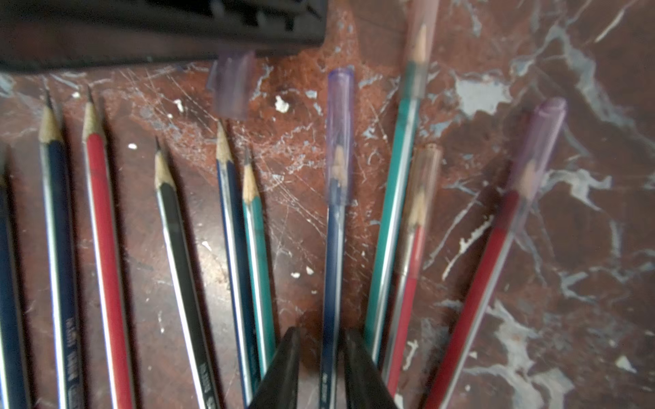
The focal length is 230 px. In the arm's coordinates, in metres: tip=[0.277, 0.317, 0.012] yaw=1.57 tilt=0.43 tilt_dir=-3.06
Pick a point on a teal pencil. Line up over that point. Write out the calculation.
Teal pencil: at (253, 217)
Where the gripper would land: (322, 337)
Error right in the image ≈ -0.028 m
Error up in the image ≈ 0.046 m
Image right, in the arm's axes = (cos(yaw), sin(yaw)) = (cos(1.57), sin(1.57)) = (0.001, 1.000)
Image up, in the arm's axes = (-sin(yaw), cos(yaw)) = (-1.000, 0.001)
Move = error right * image right + error up * image up = -0.028 * (0.001, 1.000) + 0.046 * (-1.000, 0.001) = (-0.046, -0.028) m
Target = tip + move = (0.277, 0.317) + (-0.046, -0.028) = (0.231, 0.289) m
Length of the move = sqrt((-0.046)^2 + (-0.028)^2) = 0.054 m
Lined up already (within 0.02 m)? 0.054 >= 0.02, so no
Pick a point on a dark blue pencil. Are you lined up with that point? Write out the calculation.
Dark blue pencil: at (53, 148)
Where the gripper would land: (322, 337)
Error right in the image ≈ -0.109 m
Error up in the image ≈ 0.072 m
Image right, in the arm's axes = (cos(yaw), sin(yaw)) = (cos(1.57), sin(1.57)) = (0.001, 1.000)
Image up, in the arm's axes = (-sin(yaw), cos(yaw)) = (-1.000, 0.001)
Move = error right * image right + error up * image up = -0.109 * (0.001, 1.000) + 0.072 * (-1.000, 0.001) = (-0.072, -0.109) m
Target = tip + move = (0.277, 0.317) + (-0.072, -0.109) = (0.205, 0.208) m
Length of the move = sqrt((-0.072)^2 + (-0.109)^2) = 0.131 m
Lined up (within 0.02 m)? 0.131 >= 0.02, so no
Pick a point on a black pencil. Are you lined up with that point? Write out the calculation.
Black pencil: at (164, 185)
Where the gripper would land: (322, 337)
Error right in the image ≈ -0.062 m
Error up in the image ≈ 0.058 m
Image right, in the arm's axes = (cos(yaw), sin(yaw)) = (cos(1.57), sin(1.57)) = (0.001, 1.000)
Image up, in the arm's axes = (-sin(yaw), cos(yaw)) = (-1.000, 0.001)
Move = error right * image right + error up * image up = -0.062 * (0.001, 1.000) + 0.058 * (-1.000, 0.001) = (-0.058, -0.062) m
Target = tip + move = (0.277, 0.317) + (-0.058, -0.062) = (0.219, 0.255) m
Length of the move = sqrt((-0.058)^2 + (-0.062)^2) = 0.085 m
Lined up (within 0.02 m)? 0.085 >= 0.02, so no
